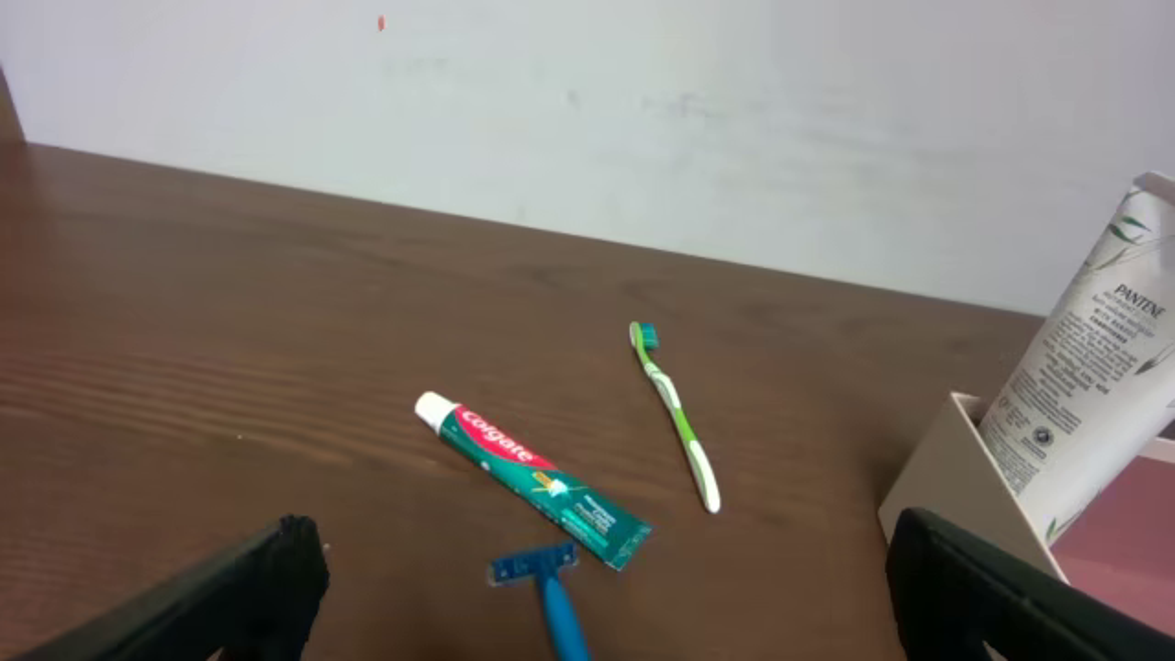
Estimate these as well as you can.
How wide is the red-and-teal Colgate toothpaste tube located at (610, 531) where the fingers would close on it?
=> 2.3 cm
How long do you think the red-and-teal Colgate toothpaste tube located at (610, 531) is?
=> 14.4 cm
